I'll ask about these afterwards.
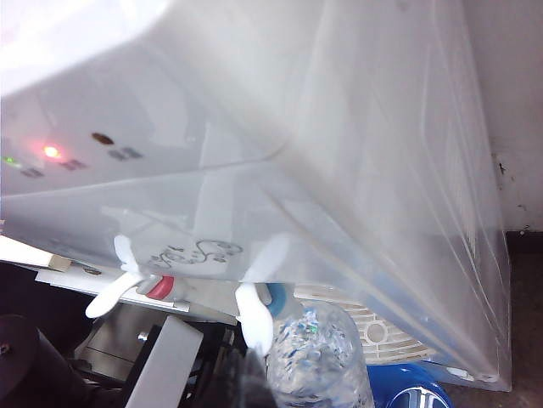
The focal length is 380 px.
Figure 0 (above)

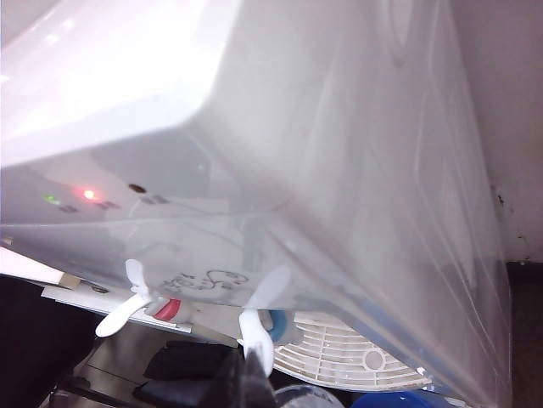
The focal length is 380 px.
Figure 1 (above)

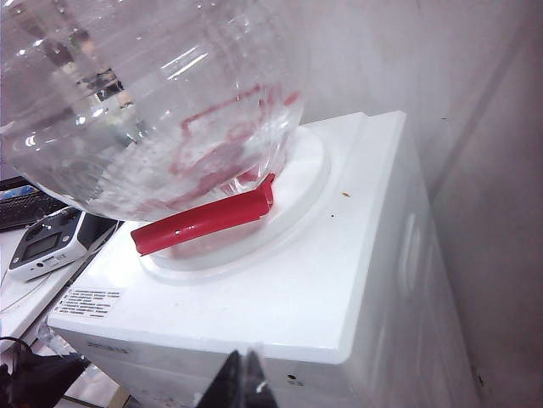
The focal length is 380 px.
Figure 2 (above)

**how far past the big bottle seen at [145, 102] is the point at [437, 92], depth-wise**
The point at [437, 92] sits 19.3 cm further back.

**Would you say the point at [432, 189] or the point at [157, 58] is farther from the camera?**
That would be the point at [432, 189].

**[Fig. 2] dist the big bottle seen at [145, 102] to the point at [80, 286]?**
Roughly 24.5 cm.

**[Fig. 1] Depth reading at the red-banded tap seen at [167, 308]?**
About 31.0 cm from the camera.

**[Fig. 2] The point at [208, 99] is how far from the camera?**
About 21.5 cm from the camera.

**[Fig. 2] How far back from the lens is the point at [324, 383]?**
It's roughly 23.0 cm from the lens.

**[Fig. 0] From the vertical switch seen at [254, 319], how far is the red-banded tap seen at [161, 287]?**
I get 11.2 cm.

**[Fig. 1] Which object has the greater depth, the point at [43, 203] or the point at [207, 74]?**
The point at [43, 203], it's more distant.

